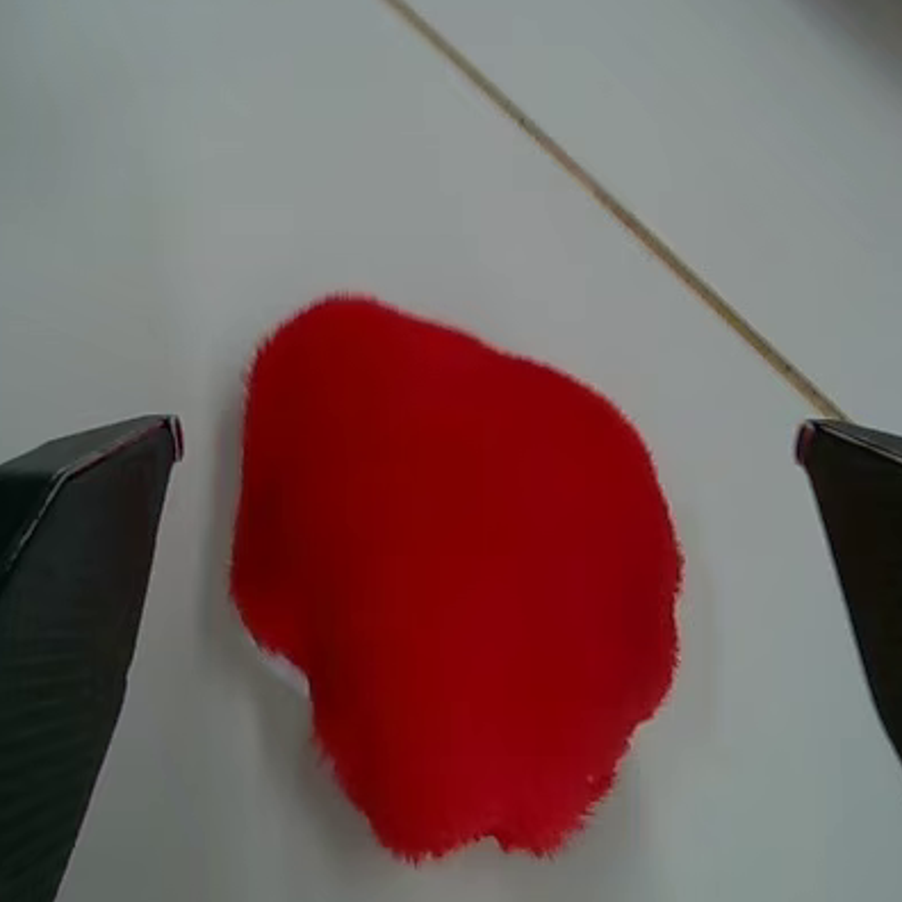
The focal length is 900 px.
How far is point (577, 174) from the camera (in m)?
0.20
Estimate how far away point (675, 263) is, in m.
0.19
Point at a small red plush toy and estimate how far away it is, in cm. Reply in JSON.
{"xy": [454, 602], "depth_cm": 10.9}
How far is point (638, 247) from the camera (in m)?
0.19
